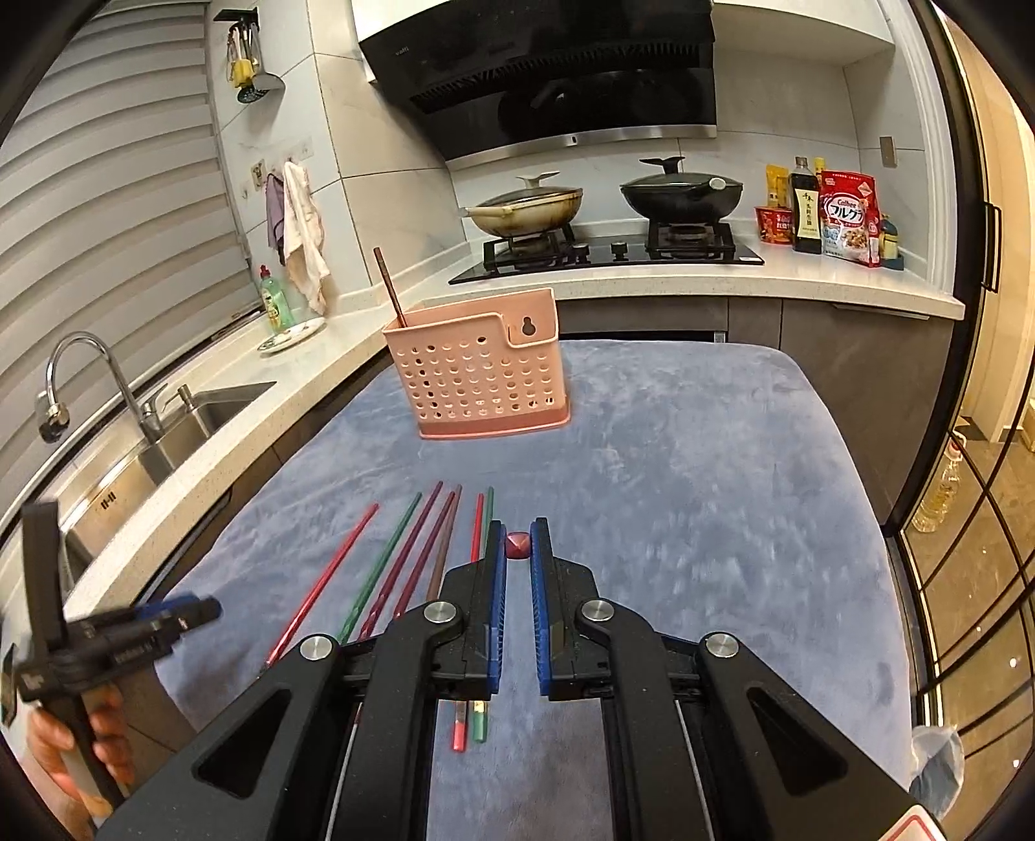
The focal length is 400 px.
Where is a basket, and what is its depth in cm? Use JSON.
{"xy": [479, 369], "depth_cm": 41.7}
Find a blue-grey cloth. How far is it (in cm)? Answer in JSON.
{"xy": [698, 477], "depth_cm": 34.5}
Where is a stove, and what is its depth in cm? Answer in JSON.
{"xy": [558, 249], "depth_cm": 99.0}
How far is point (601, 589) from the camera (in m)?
0.28
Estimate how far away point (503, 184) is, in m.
1.19
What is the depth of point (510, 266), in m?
0.97
